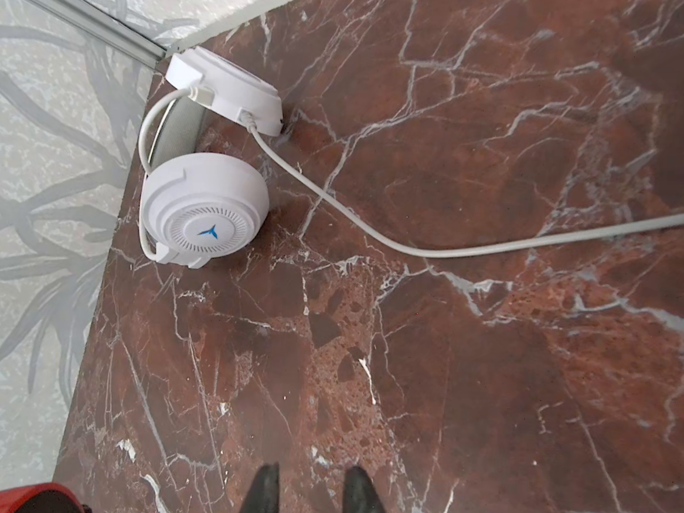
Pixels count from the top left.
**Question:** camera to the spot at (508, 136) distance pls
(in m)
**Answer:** Somewhere near 0.223 m.

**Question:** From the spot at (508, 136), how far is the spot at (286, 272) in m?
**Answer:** Close to 0.178 m.

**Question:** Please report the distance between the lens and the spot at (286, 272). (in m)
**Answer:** Somewhere near 0.316 m.

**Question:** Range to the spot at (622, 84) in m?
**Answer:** Looks like 0.195 m.

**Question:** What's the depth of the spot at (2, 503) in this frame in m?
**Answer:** 0.126 m.

